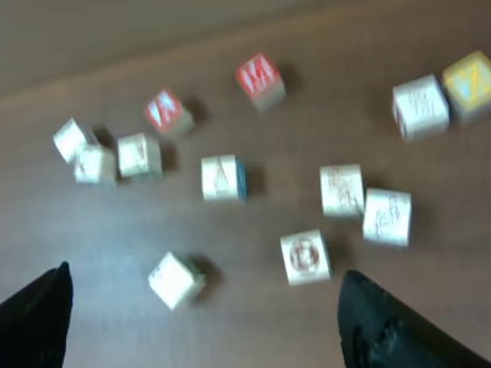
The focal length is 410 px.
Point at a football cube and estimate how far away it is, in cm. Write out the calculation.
Pixel: (305, 259)
Edge pixels: (301, 234), (310, 281)
Apparent size = sqrt((310 - 301)**2 + (281 - 234)**2) = 48 px
Real size ~ 3.4 cm
Distance = focal length * real size / apparent size = 410 * 3.4 / 48 = 29.0 cm
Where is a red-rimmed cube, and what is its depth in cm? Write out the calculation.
Pixel: (257, 77)
Edge pixels: (247, 62), (276, 102)
Apparent size = sqrt((276 - 247)**2 + (102 - 62)**2) = 49 px
Real size ~ 4.5 cm
Distance = focal length * real size / apparent size = 410 * 4.5 / 49 = 37.7 cm
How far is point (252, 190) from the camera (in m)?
0.36
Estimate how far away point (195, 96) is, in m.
0.41
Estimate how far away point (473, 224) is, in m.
0.30
